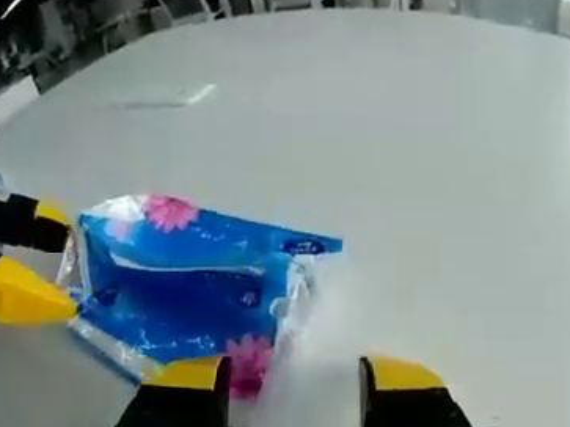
The depth of the spot at (236, 228) is 18.7 cm.
The depth of the spot at (377, 262) is 16.4 cm.
The depth of the spot at (41, 2) is 302.6 cm.
The depth of the spot at (154, 284) is 14.5 cm.
The depth of the spot at (394, 149) is 23.3 cm.
The depth of the spot at (181, 311) is 14.7 cm.
